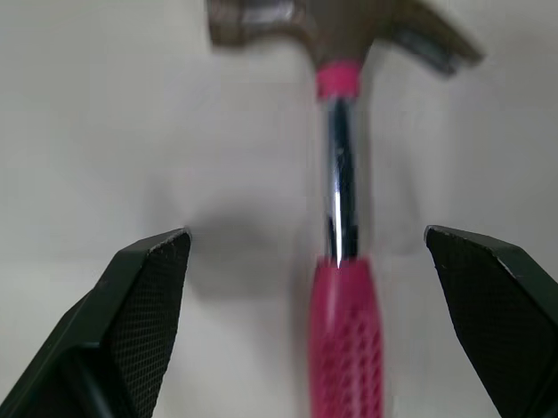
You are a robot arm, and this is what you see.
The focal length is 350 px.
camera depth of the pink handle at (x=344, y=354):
92 millimetres
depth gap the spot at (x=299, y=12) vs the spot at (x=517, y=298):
26 millimetres
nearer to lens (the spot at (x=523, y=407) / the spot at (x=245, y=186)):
the spot at (x=523, y=407)
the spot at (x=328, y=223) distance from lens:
98 millimetres
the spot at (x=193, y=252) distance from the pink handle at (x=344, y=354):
51 millimetres
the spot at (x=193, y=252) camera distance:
102 millimetres
